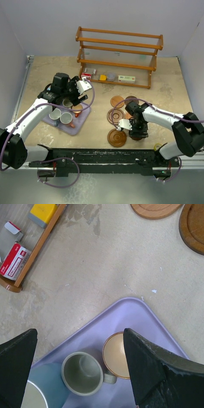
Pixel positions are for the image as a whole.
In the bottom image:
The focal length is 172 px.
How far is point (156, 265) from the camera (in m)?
0.277
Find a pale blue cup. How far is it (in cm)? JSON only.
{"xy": [46, 387], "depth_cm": 23.2}
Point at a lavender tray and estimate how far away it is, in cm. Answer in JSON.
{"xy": [140, 315], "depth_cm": 28.0}
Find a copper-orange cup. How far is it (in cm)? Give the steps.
Position in the image: (115, 356)
Edge pixels: (111, 335), (117, 376)
Span in the image = √((117 - 111)² + (376 - 335)²) = 41 px
True span ≈ 5.7 cm
Distance from the camera = focal length · true span / span in the image = 172 · 5.7 / 41 = 23.9 cm
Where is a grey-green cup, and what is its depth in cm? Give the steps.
Position in the image: (82, 373)
Edge pixels: (64, 382), (103, 363)
Span in the image = √((103 - 64)² + (382 - 363)²) = 43 px
True span ≈ 6.8 cm
Distance from the camera = focal length · true span / span in the image = 172 · 6.8 / 43 = 27.2 cm
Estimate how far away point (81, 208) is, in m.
0.322
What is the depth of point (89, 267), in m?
0.315
